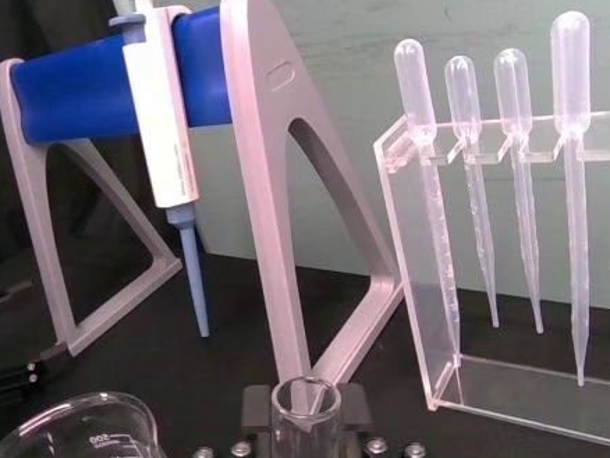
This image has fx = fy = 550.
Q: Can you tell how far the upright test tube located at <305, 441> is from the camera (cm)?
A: Approx. 13.2 centimetres.
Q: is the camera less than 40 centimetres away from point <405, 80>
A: Yes.
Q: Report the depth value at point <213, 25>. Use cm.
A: Approx. 32.0 centimetres.
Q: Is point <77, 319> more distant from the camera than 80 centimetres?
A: No.
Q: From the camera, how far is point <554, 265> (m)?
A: Approx. 0.778 metres.
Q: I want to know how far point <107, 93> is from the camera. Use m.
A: Approx. 0.398 metres.
